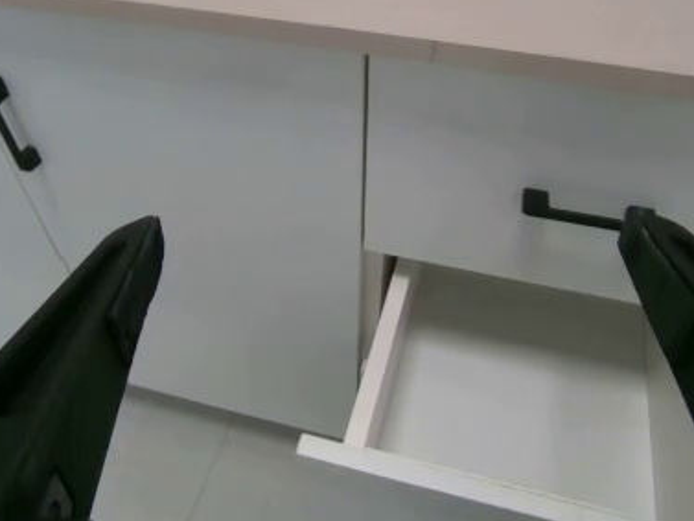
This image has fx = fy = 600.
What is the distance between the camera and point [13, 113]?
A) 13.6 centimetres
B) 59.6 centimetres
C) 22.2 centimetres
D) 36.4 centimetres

B

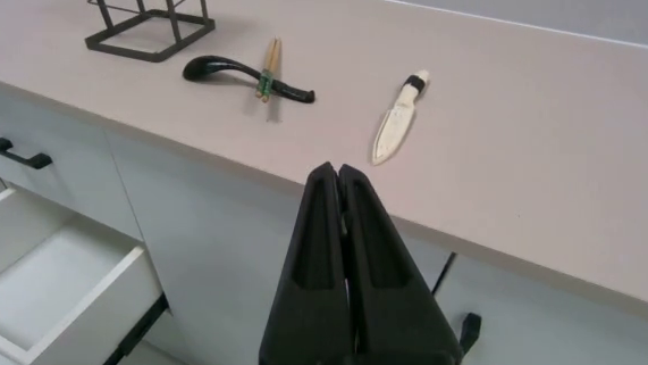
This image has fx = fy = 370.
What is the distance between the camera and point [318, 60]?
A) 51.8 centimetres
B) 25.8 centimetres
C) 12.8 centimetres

A

